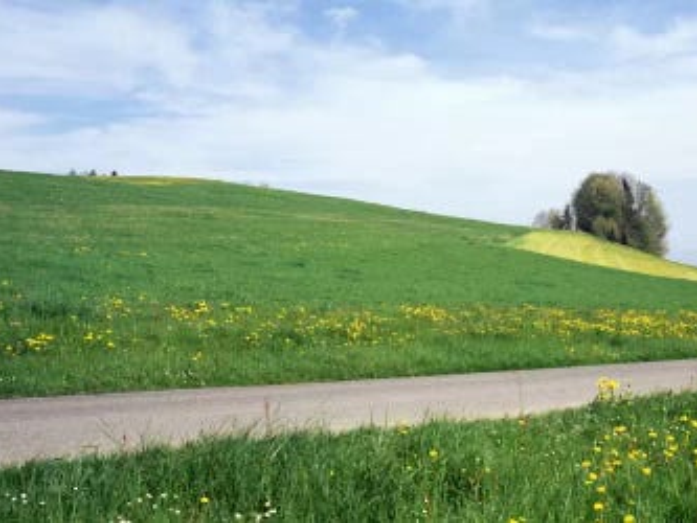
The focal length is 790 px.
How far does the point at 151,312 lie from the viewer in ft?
61.0

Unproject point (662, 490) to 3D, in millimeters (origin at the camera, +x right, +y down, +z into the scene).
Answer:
(2561, 1888, 6108)

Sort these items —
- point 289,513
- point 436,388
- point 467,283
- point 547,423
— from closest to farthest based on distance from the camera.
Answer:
point 289,513, point 547,423, point 436,388, point 467,283

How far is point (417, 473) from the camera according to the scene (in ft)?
20.8

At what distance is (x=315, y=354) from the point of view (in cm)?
1449

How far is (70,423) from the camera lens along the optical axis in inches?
373

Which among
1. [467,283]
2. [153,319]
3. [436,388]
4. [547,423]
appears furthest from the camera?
[467,283]

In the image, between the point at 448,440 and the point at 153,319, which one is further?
the point at 153,319

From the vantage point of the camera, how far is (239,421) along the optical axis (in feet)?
31.2

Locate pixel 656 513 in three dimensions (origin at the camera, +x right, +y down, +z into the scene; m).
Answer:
(2.27, 1.88, 5.54)

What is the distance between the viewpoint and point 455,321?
20522mm

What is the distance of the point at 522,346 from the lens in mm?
16577

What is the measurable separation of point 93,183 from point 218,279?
45.1 m

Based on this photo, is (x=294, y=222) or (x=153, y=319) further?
(x=294, y=222)

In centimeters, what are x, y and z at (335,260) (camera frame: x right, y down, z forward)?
(-42, -4, 3489)

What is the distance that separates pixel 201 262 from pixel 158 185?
43345 millimetres

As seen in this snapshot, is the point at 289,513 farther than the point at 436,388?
No

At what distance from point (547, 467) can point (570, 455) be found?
0.61 m

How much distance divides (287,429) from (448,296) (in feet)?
64.4

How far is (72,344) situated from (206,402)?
15.8 feet

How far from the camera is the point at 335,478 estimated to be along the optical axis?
6.27 metres

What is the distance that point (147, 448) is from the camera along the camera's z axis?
7.34 m

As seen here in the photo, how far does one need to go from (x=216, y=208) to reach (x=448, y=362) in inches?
1729
